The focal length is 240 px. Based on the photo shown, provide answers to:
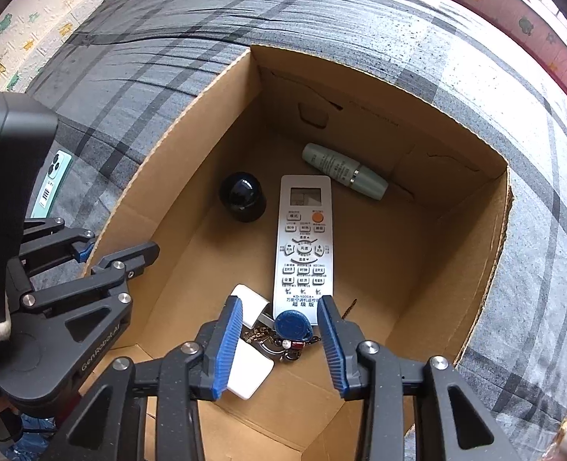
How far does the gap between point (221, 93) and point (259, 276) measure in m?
0.16

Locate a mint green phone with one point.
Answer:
(52,182)

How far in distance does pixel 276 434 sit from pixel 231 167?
27.6 cm

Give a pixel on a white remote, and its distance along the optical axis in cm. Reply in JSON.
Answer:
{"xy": [305, 243], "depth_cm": 20.0}

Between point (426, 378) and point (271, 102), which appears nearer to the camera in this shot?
point (426, 378)

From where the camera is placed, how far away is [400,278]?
0.20m

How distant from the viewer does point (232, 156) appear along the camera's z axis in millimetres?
220

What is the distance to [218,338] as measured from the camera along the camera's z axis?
0.271ft

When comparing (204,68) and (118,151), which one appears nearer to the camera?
(118,151)

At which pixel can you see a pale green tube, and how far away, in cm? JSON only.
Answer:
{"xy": [344, 171], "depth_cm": 21.1}

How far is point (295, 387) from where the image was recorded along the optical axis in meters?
0.19

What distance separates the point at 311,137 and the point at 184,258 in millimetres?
176

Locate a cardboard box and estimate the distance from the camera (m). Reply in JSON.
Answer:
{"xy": [176, 188], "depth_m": 0.160}

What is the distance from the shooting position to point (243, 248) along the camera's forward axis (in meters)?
0.22

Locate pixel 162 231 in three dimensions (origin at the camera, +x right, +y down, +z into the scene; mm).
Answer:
(-98, 0, 177)

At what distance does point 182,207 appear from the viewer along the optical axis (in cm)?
18.8

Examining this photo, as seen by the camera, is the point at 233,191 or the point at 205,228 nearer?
the point at 233,191

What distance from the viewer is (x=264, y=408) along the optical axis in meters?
0.18

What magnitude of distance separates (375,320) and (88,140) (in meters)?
0.48

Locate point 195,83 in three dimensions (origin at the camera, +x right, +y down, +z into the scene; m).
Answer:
(-0.127, -0.217, 0.287)

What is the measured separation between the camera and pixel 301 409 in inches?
7.12
